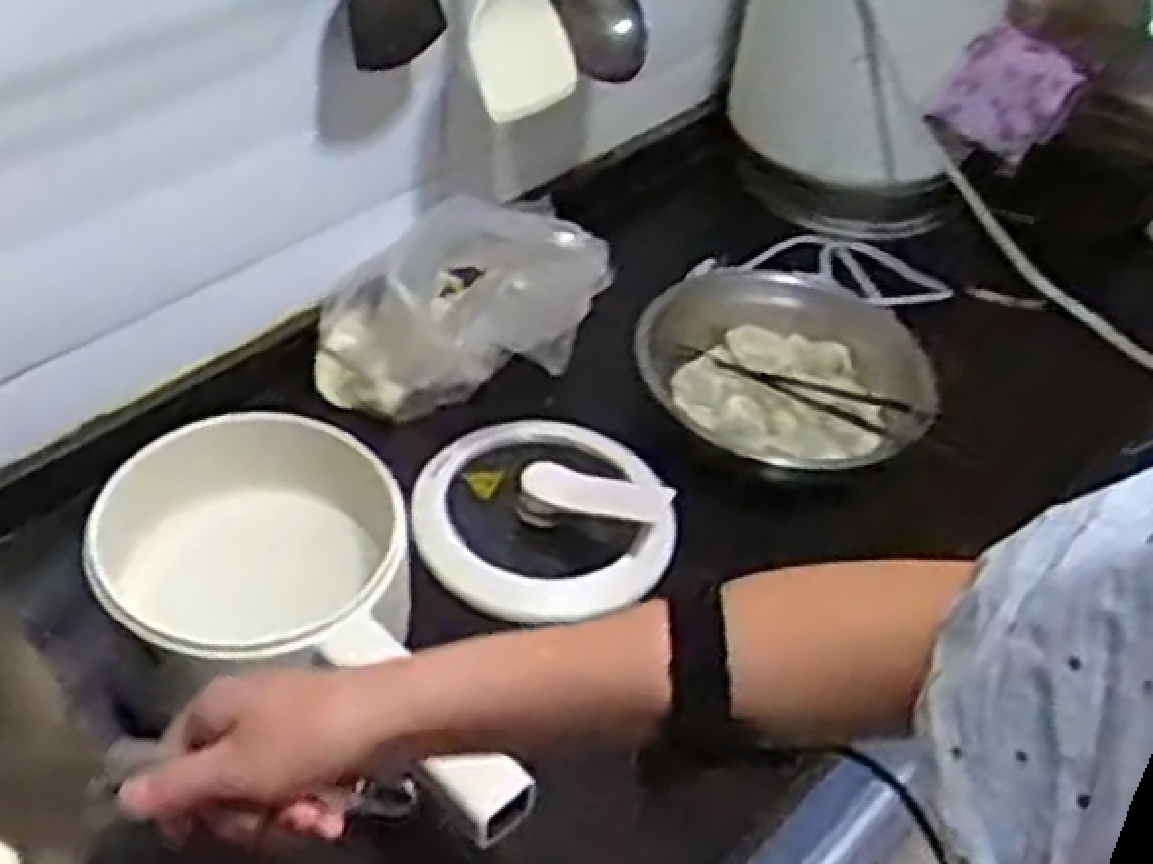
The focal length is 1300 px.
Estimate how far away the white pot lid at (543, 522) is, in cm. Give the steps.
Opposite edges: (409, 522), (678, 524)
Actual span ~ 20.6 cm
Span in the image = sqrt((678 - 409)**2 + (524 - 522)**2) = 269 px
Distance = focal length * actual span / span in the image = 1300 * 20.6 / 269 = 99.6 cm
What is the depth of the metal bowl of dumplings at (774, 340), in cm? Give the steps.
Opposite edges: (646, 307), (923, 437)
Actual span ~ 26.5 cm
Span in the image = sqrt((923 - 646)**2 + (437 - 307)**2) = 306 px
Distance = focal length * actual span / span in the image = 1300 * 26.5 / 306 = 112.6 cm
